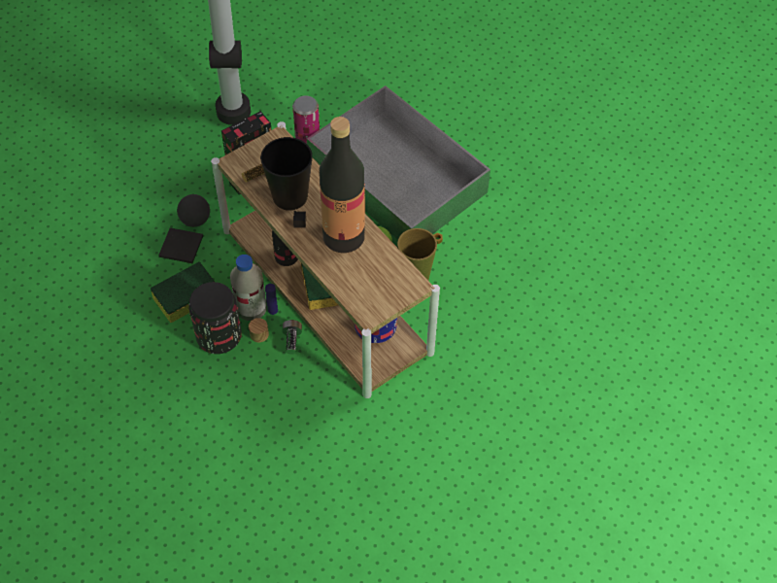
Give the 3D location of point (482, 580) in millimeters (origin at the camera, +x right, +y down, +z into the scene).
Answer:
(159, 492, 2011)

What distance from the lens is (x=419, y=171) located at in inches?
98.56

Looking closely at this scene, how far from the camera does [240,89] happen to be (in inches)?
99.45

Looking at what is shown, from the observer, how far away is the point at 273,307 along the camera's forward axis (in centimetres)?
228.3

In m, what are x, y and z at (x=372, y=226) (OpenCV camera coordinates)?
(-0.029, -0.117, 2.147)

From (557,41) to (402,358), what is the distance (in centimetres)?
93.3

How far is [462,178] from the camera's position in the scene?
2494 millimetres

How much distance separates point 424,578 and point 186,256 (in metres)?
0.81

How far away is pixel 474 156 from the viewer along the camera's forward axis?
243.3cm

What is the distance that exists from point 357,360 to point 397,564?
40.2 centimetres

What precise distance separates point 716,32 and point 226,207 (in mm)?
1236

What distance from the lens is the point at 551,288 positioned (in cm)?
234.5

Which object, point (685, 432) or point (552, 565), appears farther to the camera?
point (685, 432)

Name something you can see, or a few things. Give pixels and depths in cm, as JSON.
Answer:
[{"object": "can", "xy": [305, 117], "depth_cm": 242.5}]

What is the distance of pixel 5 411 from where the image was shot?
85.81 inches

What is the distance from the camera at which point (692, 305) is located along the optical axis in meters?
2.33

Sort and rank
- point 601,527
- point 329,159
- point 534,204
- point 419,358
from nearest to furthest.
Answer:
point 329,159 < point 601,527 < point 419,358 < point 534,204

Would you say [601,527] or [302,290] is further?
[302,290]
